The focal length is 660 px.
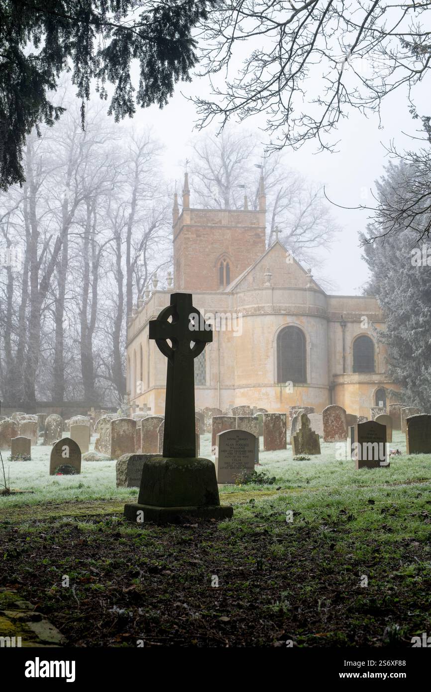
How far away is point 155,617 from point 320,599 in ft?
3.25

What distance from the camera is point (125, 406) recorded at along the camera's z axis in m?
38.0

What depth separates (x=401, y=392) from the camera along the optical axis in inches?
1334

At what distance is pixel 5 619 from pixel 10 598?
1.39ft

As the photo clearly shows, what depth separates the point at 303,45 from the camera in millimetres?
7895

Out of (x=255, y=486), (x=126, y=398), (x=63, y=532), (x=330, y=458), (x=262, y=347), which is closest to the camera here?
(x=63, y=532)

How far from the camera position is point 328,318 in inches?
1435

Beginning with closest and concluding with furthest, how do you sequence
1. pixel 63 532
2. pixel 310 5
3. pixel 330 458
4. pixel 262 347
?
pixel 63 532, pixel 310 5, pixel 330 458, pixel 262 347

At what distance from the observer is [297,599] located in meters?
3.85

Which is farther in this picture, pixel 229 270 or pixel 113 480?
pixel 229 270

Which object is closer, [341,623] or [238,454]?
[341,623]

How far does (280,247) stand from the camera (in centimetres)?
3762

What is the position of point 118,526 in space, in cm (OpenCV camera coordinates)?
(-95, 177, 643)

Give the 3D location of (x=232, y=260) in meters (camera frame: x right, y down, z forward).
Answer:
(1.21, -6.01, 46.12)

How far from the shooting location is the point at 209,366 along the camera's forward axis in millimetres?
35219

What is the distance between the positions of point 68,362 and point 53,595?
1684 inches

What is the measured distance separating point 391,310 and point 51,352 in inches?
956

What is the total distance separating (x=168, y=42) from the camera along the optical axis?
6.67 meters

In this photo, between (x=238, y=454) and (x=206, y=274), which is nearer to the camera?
(x=238, y=454)

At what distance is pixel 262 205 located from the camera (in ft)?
155

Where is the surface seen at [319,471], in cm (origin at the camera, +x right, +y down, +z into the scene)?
(206, 249, 1298)

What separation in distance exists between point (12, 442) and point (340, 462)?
9.35 m
